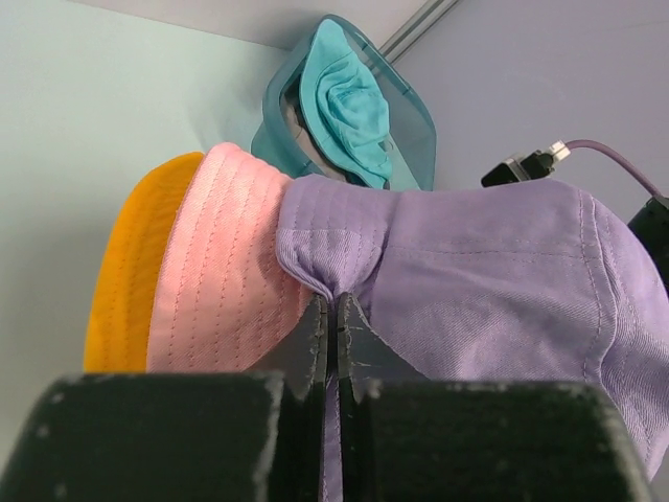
Next, the distance between point (293, 65) and point (506, 278). [cm] Answer in JSON. -> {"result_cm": 39.0}
Distance of point (151, 291) from the lens in cm? Answer in JSON. -> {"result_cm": 16.5}
Which is the more distant of point (169, 136) and point (506, 278)? Answer in JSON. -> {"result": "point (169, 136)"}
Is point (485, 325) less than 8.7 cm from the camera? Answer in JSON. -> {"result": false}
Let me know whether point (47, 162) is farther from the camera than 50 cm. Answer in JSON. -> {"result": false}
